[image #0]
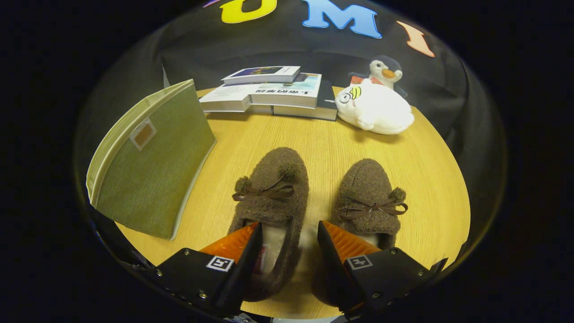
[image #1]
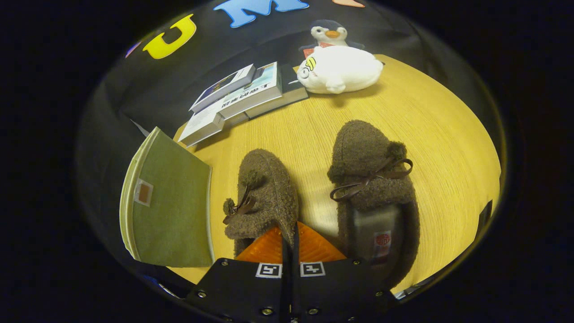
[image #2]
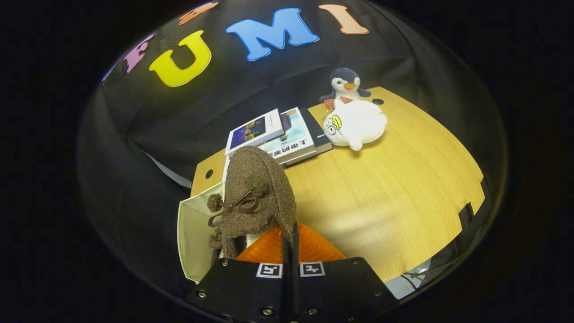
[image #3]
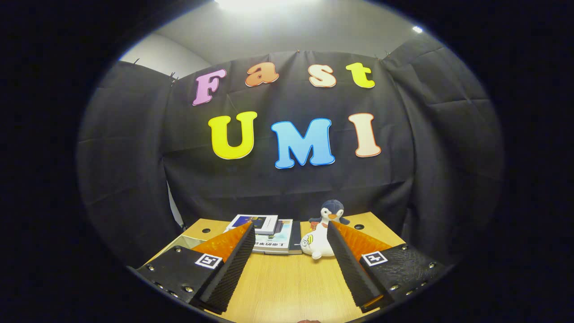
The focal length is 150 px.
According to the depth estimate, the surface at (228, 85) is 797 mm from the camera.
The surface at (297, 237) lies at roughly 595 mm from the camera.
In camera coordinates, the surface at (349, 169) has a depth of 824 mm.
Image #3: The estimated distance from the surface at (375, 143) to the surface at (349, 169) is 253 mm.
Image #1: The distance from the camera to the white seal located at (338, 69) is 214 mm.
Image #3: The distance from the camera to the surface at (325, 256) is 440 mm.
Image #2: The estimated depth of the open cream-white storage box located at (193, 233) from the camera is 303 mm.
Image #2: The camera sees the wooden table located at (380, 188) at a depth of 320 mm.
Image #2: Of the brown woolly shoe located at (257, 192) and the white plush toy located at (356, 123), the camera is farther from the white plush toy.
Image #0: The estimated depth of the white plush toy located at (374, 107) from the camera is 253 mm.
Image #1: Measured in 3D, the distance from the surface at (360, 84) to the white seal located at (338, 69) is 56 mm.
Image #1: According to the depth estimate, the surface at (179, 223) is 174 mm from the camera.
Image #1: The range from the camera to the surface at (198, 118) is 340 mm.
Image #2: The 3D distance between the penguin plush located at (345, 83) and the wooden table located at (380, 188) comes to 370 mm.
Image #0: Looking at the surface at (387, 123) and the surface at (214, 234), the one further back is the surface at (387, 123).
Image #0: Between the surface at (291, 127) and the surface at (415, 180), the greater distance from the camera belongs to the surface at (291, 127).
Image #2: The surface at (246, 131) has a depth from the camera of 523 mm.
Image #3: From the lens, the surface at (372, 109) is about 761 mm away.
